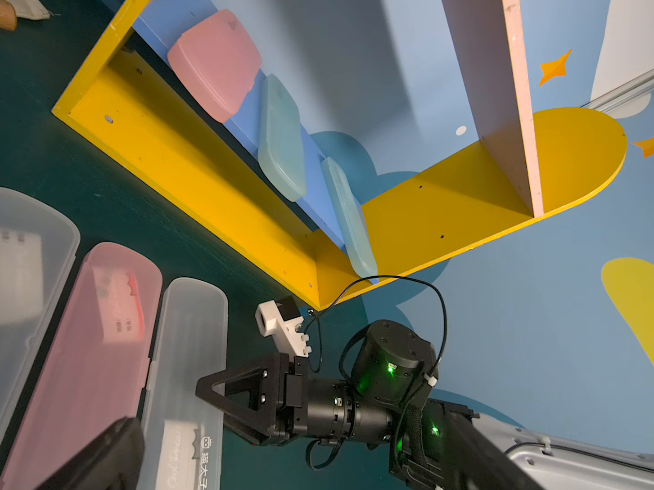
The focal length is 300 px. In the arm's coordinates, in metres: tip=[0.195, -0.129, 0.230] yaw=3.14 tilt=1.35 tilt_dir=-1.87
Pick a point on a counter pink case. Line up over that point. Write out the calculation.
Counter pink case: pixel (96, 367)
Where the gripper would land: (23, 482)
Offset right in the image ≈ 0.015 m
Offset up in the image ≈ 0.074 m
Image right, in the arm's axes = (cos(yaw), sin(yaw)) = (cos(3.14), sin(3.14)) = (-1.000, 0.002)
Image up, in the arm's axes = (-sin(yaw), cos(yaw)) = (-0.002, -1.000)
Move = offset right × image right + offset up × image up = 0.015 × (-1.000, 0.002) + 0.074 × (-0.002, -1.000) = (-0.015, -0.074) m
Target = tip + move = (0.195, -0.129) + (-0.015, -0.074) = (0.180, -0.203) m
Length of the move = √((-0.015)² + (-0.074)²) = 0.076 m
Lined up before moving (within 0.02 m)? 0.076 ≥ 0.02, so no
